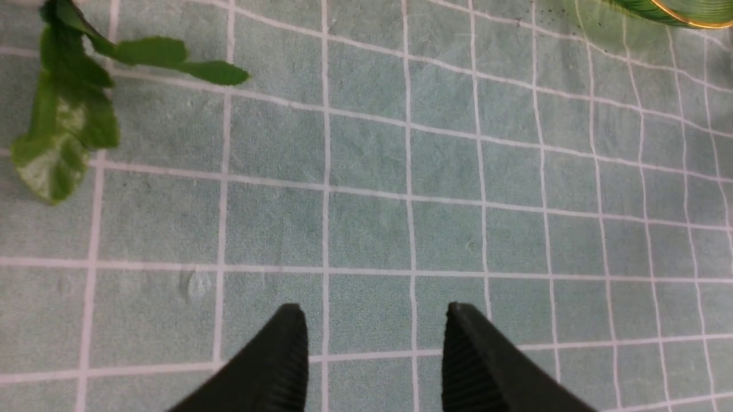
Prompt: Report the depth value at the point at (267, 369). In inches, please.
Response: about 3.3 in

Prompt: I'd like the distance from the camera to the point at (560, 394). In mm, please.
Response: about 79 mm

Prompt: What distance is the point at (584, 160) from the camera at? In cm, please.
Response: about 33.5 cm

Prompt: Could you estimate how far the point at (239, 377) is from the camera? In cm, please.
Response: about 8.2 cm

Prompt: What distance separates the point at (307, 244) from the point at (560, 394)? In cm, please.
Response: about 16.7 cm

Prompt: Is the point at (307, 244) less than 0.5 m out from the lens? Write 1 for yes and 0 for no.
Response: 1

